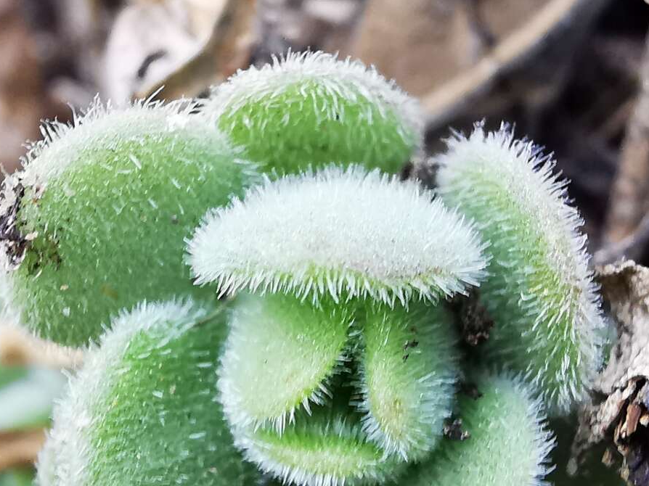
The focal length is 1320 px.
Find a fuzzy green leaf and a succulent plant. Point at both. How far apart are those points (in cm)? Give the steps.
Fuzzy green leaf: at (337, 239), depth ≈ 5.5 cm
Succulent plant: at (291, 361), depth ≈ 5.8 cm
Difference across the image ≈ 0.6 cm
Depth difference = 5.8 − 5.5 = 0.3 cm
Total distance = √(difference across the image² + depth difference²) = √(0.6² + 0.3²) = 0.7 cm
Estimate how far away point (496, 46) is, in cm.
7.6
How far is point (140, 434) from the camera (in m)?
0.060
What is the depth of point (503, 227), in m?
0.059
